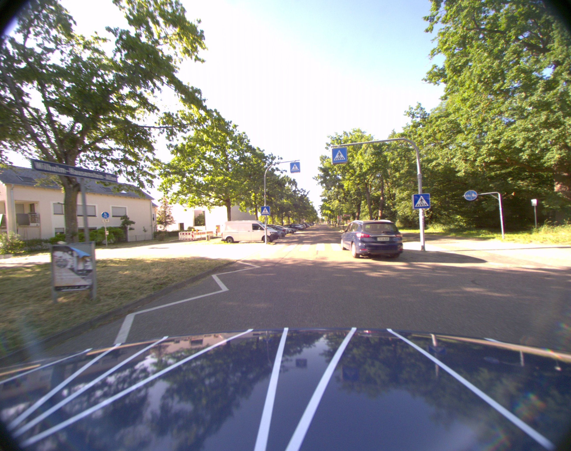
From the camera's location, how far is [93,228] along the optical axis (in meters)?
26.4

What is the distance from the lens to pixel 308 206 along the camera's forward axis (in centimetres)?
7156

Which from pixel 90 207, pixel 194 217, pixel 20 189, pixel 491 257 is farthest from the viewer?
pixel 194 217

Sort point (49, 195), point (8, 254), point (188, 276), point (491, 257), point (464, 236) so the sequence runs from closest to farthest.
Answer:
point (188, 276)
point (491, 257)
point (464, 236)
point (8, 254)
point (49, 195)

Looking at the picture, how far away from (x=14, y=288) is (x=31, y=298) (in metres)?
1.64

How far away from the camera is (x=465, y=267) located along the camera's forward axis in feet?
23.5

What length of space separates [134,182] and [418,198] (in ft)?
42.4

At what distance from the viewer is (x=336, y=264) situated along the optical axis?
26.4ft

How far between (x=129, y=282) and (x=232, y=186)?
1617 cm

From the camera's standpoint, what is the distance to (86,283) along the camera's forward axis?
3.85 meters

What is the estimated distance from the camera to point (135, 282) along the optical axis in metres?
5.86

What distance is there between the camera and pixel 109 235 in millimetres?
25095

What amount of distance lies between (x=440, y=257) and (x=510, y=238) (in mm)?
7678

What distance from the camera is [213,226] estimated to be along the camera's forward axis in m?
51.1

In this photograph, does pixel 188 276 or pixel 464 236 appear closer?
pixel 188 276

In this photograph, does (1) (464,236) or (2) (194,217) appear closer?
(1) (464,236)

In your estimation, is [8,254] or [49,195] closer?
[8,254]

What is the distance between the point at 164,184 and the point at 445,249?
2398 cm

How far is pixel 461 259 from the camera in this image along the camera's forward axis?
342 inches

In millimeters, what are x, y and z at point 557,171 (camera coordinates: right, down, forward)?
(20780, -4315, 15368)

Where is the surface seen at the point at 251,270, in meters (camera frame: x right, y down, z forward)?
(-1.36, 1.63, 7.68)

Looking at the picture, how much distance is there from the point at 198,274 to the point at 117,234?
27.6m

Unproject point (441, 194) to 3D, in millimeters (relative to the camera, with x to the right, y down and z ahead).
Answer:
(14031, -2978, 18168)
